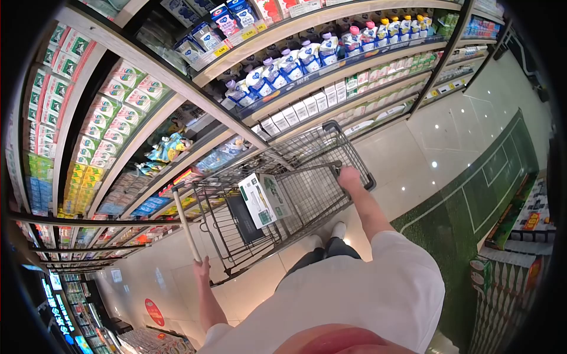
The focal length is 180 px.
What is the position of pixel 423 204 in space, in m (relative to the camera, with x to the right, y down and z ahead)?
(1.187, 0.220, 1.186)

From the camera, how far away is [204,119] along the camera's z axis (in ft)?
2.259

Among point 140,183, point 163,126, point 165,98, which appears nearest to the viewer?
point 165,98

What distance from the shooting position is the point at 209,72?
1.276ft

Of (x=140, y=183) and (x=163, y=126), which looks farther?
(x=140, y=183)

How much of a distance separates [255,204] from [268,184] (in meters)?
0.143

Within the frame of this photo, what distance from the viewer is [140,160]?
67.4 centimetres

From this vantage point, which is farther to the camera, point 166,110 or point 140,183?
point 140,183

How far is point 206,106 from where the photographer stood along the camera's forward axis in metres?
0.440

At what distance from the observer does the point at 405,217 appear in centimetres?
122.3

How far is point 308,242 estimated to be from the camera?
4.302 ft

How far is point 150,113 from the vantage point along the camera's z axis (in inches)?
17.16

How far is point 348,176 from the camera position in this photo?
68.3 cm

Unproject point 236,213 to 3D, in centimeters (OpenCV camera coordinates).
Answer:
(-23.2, 17.4, 89.2)

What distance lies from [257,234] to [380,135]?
127.2 centimetres

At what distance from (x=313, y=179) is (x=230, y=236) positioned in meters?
0.564

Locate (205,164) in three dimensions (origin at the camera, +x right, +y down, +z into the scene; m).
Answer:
(-0.420, -0.078, 0.935)

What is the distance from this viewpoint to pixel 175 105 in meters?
0.433

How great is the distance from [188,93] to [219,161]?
0.604 m

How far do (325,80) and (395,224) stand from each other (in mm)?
1223

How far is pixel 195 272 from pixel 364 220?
65.1 centimetres

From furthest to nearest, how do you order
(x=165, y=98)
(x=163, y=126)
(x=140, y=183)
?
1. (x=140, y=183)
2. (x=163, y=126)
3. (x=165, y=98)
